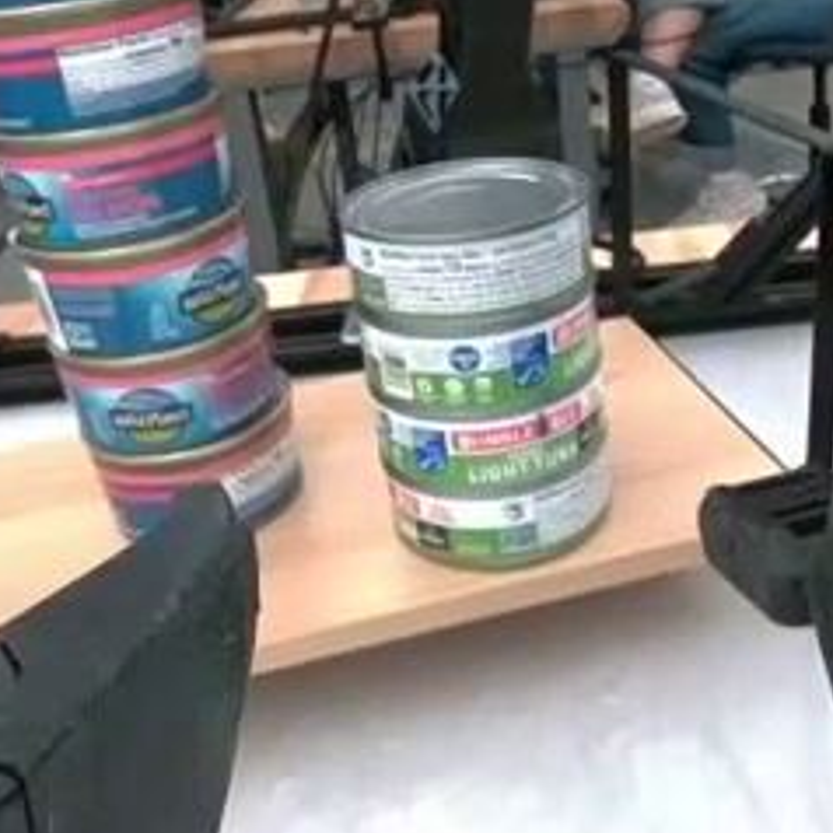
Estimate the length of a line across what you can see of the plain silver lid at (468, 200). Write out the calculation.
Physical size ≈ 8.1 cm
Edge pixels: (344, 214), (587, 187)
Apparent size = √((587 - 344)² + (214 - 187)²) = 244 px
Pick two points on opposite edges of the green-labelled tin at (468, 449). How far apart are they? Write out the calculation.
Physical size ≈ 7.7 cm
Edge pixels: (386, 460), (605, 431)
Apparent size = √((605 - 386)² + (460 - 431)²) = 221 px
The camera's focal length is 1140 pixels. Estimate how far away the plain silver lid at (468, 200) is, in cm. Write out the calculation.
Distance from the camera = focal length · physical size / apparent size = 1140 · 8.1 / 244 = 37.8 cm
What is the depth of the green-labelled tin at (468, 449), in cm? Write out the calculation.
Distance from the camera = focal length · physical size / apparent size = 1140 · 7.7 / 221 = 39.7 cm
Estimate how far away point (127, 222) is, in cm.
38.3
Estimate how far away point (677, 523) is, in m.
0.41
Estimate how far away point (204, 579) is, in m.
0.09
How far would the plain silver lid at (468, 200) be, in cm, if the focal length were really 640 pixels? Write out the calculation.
Distance from the camera = focal length · physical size / apparent size = 640 · 8.1 / 244 = 21.2 cm
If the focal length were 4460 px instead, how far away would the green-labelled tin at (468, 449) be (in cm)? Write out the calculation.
Distance from the camera = focal length · physical size / apparent size = 4460 · 7.7 / 221 = 155.4 cm
